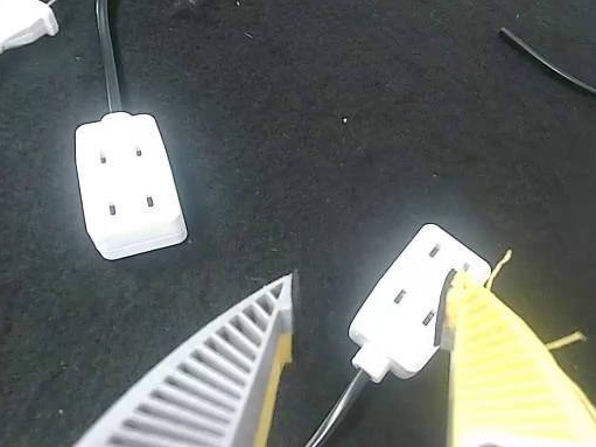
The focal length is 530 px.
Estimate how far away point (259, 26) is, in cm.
26.7
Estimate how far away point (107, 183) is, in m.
0.178
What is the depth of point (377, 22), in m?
0.283
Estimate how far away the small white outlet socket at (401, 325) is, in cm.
17.9
